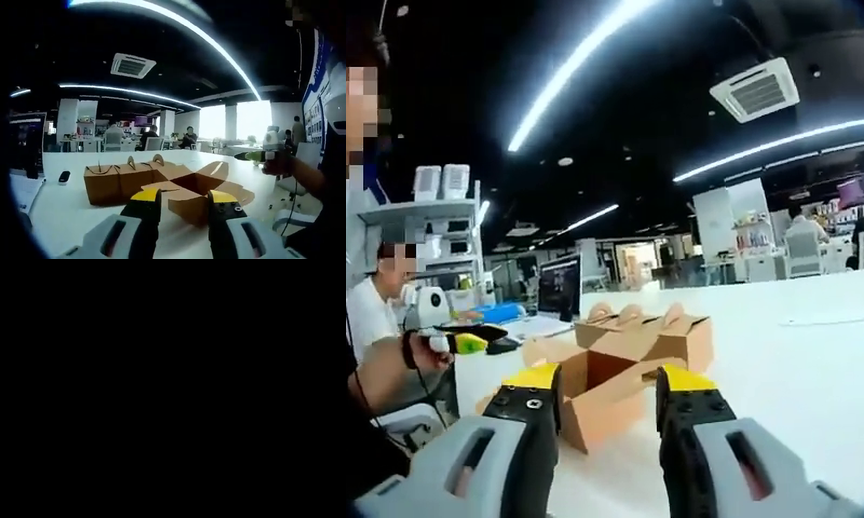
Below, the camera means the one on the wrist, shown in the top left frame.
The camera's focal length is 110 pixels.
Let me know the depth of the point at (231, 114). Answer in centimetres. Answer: About 459.5 cm.
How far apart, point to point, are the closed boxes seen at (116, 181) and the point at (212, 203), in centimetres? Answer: Around 25.6 cm, point to point.
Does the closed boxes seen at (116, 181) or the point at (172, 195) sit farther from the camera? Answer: The closed boxes seen at (116, 181), I'd say.
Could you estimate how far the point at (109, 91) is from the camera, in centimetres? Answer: Somewhere near 348.5 cm.
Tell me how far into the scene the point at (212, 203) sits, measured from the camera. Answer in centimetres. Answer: Its depth is about 7.9 cm.
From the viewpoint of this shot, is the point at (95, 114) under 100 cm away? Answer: no
